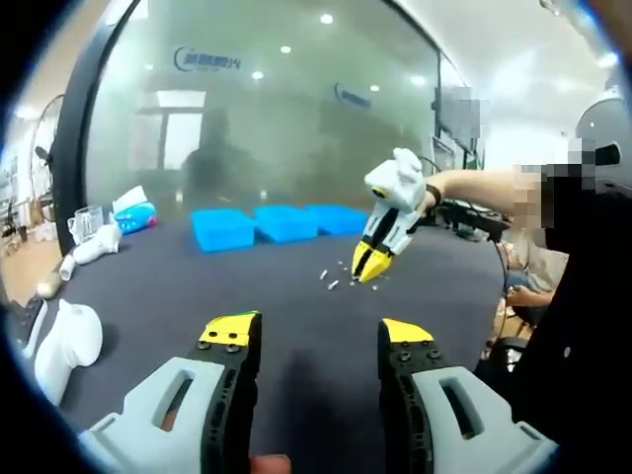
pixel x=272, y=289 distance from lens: 11 in
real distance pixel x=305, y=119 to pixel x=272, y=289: 26 in
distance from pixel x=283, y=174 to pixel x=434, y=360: 29 in
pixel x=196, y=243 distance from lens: 15 in
